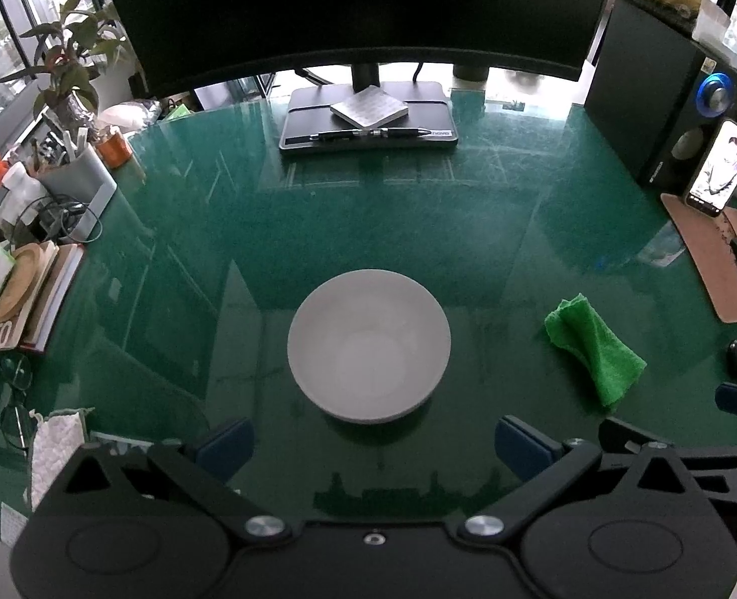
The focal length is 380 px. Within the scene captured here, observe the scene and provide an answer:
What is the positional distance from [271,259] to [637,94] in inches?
20.25

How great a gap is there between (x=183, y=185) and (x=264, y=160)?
11.2cm

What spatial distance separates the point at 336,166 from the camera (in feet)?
1.362

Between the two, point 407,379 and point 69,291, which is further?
point 69,291

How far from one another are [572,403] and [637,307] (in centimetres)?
13.5

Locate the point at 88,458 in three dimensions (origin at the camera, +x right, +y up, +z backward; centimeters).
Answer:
(-6.9, -3.7, -6.6)

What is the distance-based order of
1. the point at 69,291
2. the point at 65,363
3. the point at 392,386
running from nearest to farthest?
the point at 392,386 < the point at 65,363 < the point at 69,291

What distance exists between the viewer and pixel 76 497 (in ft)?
0.164

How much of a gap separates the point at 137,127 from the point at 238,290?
143.9cm

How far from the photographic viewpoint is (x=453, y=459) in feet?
0.820

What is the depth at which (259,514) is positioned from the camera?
5.8cm

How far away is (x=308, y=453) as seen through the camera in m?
0.258

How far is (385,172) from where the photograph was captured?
40.5cm

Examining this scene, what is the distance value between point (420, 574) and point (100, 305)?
432mm

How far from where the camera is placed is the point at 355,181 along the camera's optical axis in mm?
400

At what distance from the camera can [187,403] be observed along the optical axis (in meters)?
0.282

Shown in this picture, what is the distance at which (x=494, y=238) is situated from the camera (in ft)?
1.150

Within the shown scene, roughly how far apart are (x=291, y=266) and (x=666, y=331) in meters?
0.382

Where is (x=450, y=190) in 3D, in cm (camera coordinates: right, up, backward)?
(8.8, 11.9, -38.6)

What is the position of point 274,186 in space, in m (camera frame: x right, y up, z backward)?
(-0.107, 0.131, -0.406)

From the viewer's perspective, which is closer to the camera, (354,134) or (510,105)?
(354,134)

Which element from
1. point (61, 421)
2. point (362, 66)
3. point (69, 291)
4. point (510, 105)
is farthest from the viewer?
point (510, 105)

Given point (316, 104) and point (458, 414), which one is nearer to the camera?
point (458, 414)
